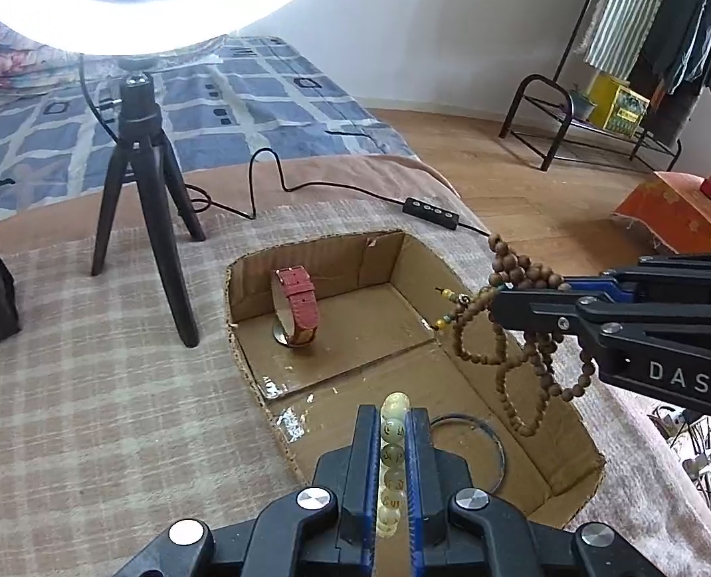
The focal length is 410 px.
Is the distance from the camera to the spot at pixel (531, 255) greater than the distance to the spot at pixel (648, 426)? Yes
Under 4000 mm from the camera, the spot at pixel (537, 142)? Yes
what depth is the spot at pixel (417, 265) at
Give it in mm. Roughly 351 mm
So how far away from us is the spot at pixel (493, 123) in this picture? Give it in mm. Roughly 1960 mm
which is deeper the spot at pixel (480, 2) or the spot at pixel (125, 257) The spot at pixel (480, 2)
